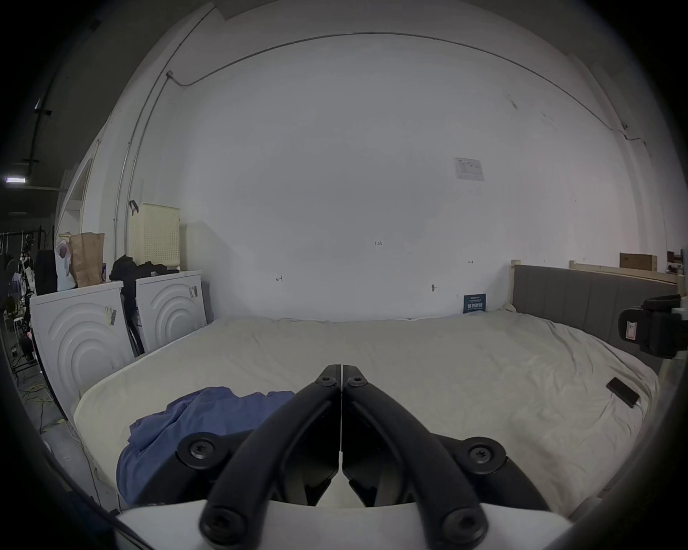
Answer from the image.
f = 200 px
Measure point (x=373, y=259) to point (x=284, y=213), straight line. Use cm. Digits only. 64
Along the viewing direction, how far away is point (x=208, y=154)? Use cm. Digits only. 126
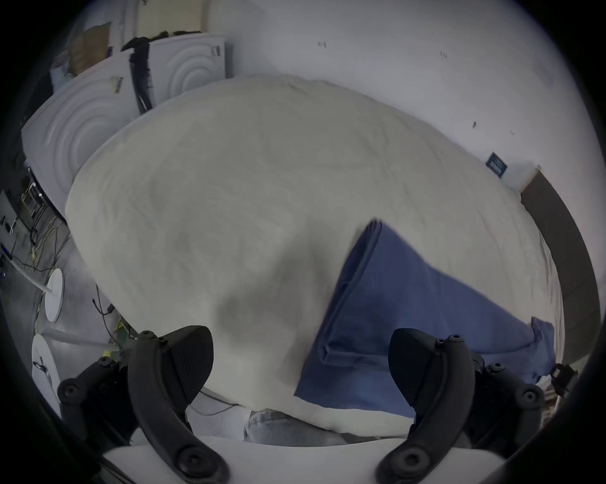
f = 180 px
Measure point (x=182, y=254) to point (x=242, y=336), straight line. Use cm. Digits only. 10
Along the viewing direction, how far away is point (x=248, y=349)? Use cm. Digits only. 12
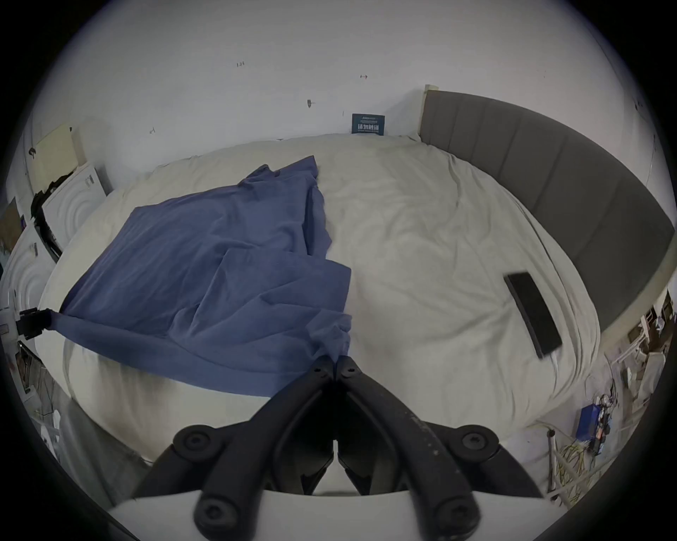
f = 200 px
Measure point (x=339, y=236) to point (x=367, y=396), straight line. Use cm. Digits only. 27
Along the viewing direction, how far away is point (x=244, y=360)? Use cm. Digits only. 17
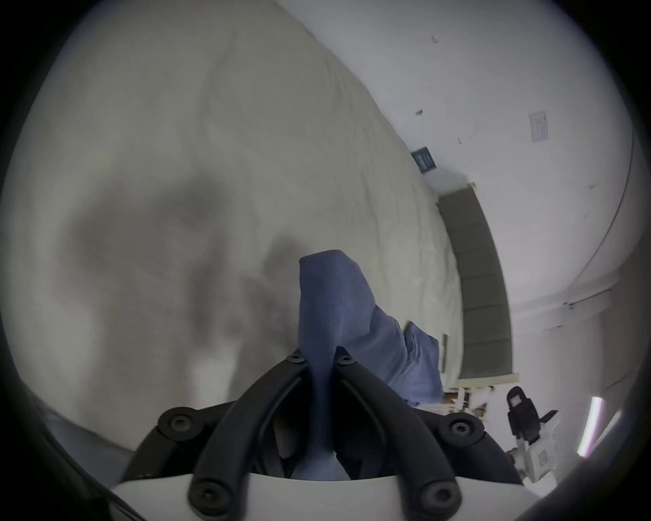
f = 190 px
Measure point (x=457, y=283) to point (x=172, y=200), straight line. Use cm. Digits only. 103
Along the viewing direction, how far away is point (x=211, y=397)? Use cm. Digits only. 10
